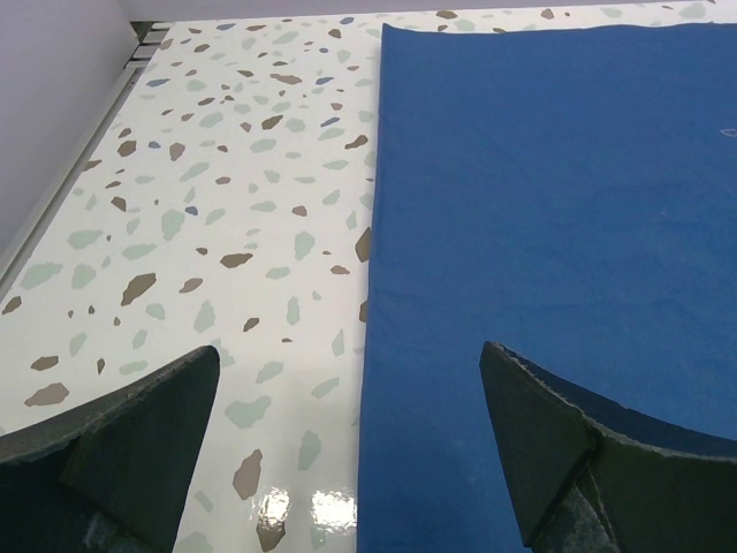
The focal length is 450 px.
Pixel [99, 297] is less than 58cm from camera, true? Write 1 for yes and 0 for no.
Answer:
1
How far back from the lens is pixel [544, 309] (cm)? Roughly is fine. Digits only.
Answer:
23
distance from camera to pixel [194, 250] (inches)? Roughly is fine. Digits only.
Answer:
11
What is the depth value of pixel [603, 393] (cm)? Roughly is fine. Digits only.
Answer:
21
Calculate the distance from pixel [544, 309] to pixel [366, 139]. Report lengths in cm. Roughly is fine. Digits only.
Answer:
18
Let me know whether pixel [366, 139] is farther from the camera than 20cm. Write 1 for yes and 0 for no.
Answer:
1
